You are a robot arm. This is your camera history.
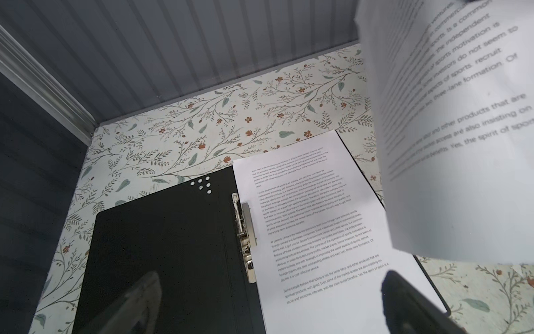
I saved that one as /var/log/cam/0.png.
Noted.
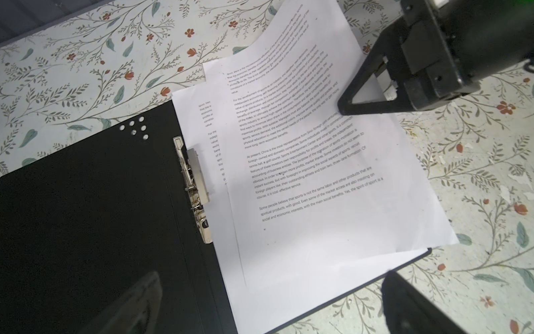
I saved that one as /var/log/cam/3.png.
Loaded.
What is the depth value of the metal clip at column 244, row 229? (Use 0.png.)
360 millimetres
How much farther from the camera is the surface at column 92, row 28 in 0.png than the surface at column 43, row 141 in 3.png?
132 millimetres
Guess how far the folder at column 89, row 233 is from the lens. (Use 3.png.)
290 millimetres
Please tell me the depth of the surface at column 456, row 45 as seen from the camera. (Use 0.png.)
123 millimetres
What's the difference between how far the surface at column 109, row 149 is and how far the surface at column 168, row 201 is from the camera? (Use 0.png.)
113 millimetres
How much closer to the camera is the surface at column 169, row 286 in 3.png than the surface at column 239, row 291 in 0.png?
61 millimetres
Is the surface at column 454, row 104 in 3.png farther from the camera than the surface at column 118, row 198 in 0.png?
no
